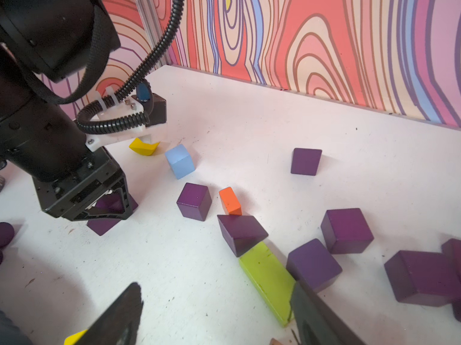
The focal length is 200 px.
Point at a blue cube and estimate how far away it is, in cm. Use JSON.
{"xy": [178, 156], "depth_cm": 28.5}
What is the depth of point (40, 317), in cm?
21.0
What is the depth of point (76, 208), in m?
0.195
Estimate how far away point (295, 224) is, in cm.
22.3
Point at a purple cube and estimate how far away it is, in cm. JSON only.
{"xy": [312, 266], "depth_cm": 16.6}
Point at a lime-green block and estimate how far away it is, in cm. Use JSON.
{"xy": [272, 279], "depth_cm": 17.8}
